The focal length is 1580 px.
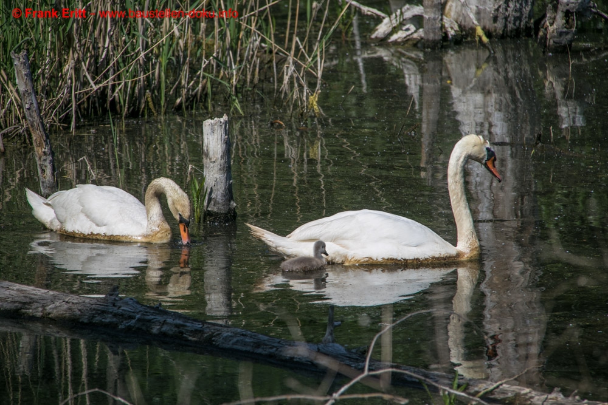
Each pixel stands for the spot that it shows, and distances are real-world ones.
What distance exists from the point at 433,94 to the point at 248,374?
59.2 ft

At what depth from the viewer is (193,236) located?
1507cm

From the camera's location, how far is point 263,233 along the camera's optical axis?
13578mm

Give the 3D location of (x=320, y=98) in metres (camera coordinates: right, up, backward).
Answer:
(0.28, 1.71, -25.97)

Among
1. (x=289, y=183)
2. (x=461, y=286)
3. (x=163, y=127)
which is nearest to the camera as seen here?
(x=461, y=286)

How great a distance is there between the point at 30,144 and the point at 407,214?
6581 mm

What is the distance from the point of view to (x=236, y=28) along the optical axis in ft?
72.8

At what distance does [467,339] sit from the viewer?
10289 millimetres

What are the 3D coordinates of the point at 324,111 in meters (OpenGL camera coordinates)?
(0.33, 1.42, -24.61)

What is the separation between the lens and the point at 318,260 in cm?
1310

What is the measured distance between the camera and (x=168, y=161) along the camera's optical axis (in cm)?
1936

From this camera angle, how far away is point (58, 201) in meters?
15.4

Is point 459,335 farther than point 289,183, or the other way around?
point 289,183

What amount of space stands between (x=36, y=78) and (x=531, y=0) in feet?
62.4

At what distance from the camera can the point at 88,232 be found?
15.2m

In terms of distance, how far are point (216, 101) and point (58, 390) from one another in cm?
1677

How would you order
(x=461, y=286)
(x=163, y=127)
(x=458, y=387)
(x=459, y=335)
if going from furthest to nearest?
(x=163, y=127) → (x=461, y=286) → (x=459, y=335) → (x=458, y=387)

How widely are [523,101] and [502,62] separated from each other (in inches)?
244

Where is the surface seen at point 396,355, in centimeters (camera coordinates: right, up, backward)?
(57, -95, -975)

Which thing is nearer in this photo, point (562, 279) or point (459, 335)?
point (459, 335)

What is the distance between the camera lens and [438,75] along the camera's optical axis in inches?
1171

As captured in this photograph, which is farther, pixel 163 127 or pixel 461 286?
pixel 163 127

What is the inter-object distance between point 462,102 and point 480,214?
986 cm
